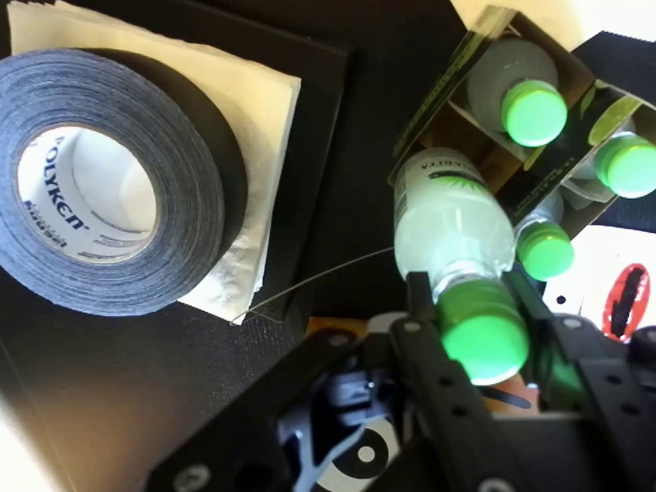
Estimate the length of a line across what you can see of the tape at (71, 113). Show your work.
Physical size ≈ 15.6 cm
Edge pixels: (98, 49), (98, 313)
Size in the image = 313 - 49 = 264 px
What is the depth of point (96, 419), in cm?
53.7
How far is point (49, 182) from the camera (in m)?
0.308
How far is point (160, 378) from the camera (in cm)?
50.8
